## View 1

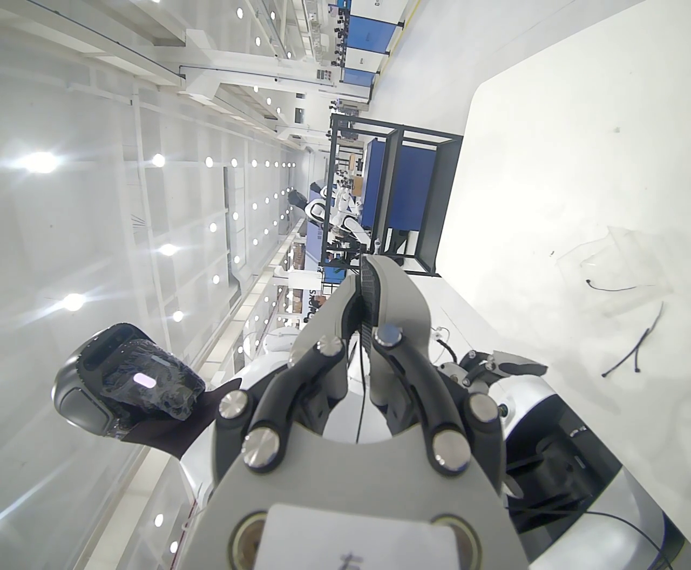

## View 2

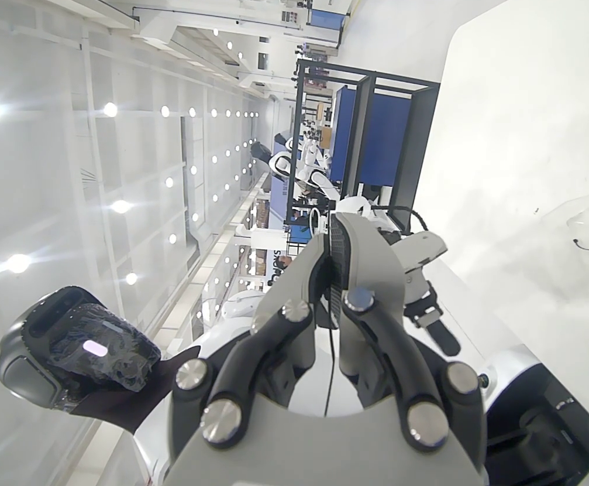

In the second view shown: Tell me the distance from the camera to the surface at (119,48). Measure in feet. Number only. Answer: 11.7
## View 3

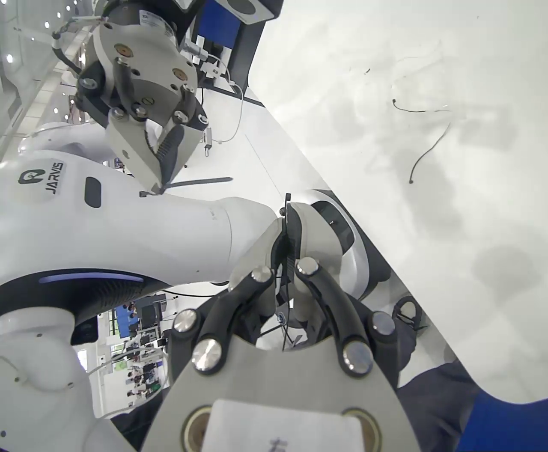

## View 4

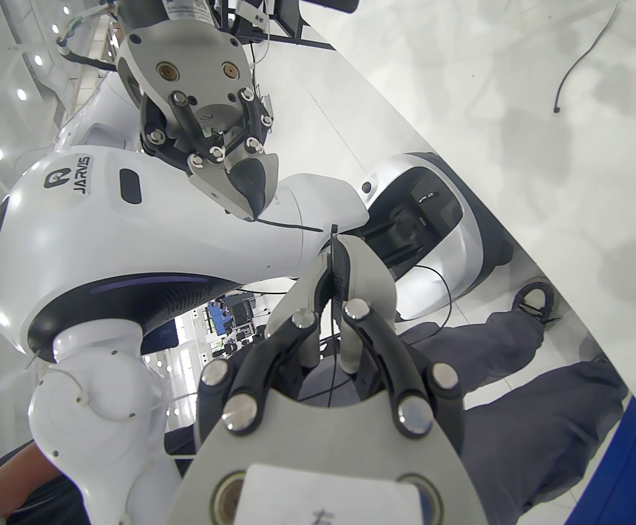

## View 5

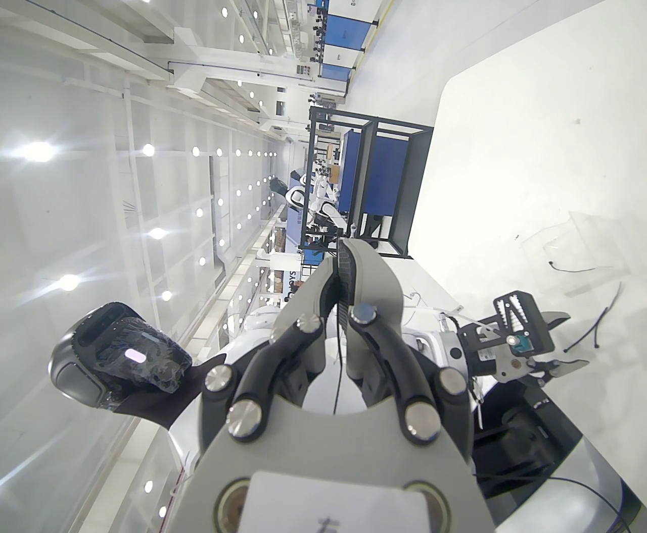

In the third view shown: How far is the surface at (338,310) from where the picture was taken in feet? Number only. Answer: 0.2
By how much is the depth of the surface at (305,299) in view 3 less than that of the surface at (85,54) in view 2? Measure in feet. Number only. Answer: 10.0
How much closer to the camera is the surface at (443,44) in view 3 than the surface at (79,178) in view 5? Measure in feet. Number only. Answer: 7.0
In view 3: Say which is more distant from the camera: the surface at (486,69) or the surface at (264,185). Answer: surface at (264,185)
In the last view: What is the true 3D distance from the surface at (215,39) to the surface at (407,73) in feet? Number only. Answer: 12.4
